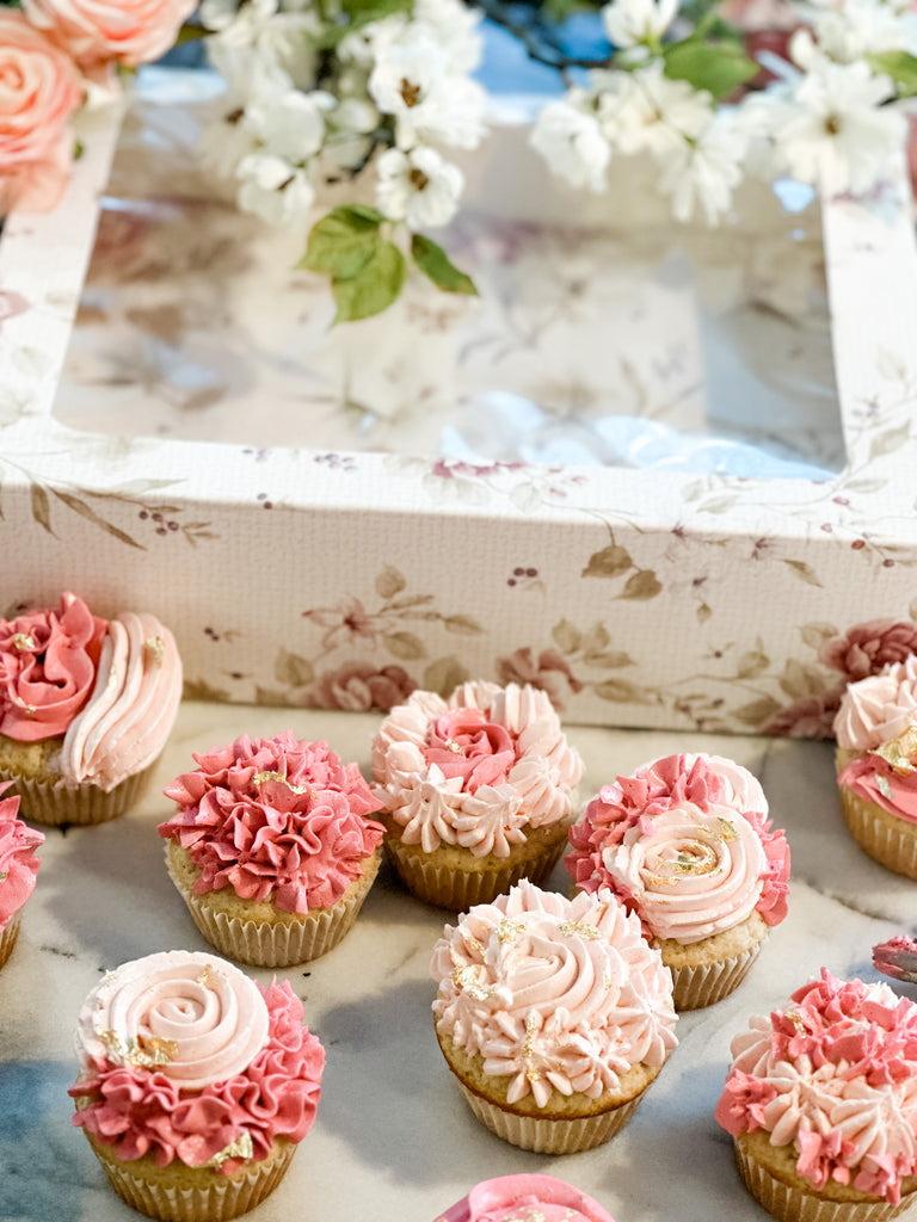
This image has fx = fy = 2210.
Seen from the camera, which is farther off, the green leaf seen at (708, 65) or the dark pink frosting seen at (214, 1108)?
green leaf

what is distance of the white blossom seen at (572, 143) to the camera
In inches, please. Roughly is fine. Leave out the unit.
34

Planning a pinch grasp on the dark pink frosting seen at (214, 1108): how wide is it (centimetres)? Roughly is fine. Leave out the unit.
7

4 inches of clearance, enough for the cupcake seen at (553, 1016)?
yes

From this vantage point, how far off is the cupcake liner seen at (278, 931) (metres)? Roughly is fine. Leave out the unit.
0.73

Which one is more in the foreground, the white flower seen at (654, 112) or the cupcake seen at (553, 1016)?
cupcake

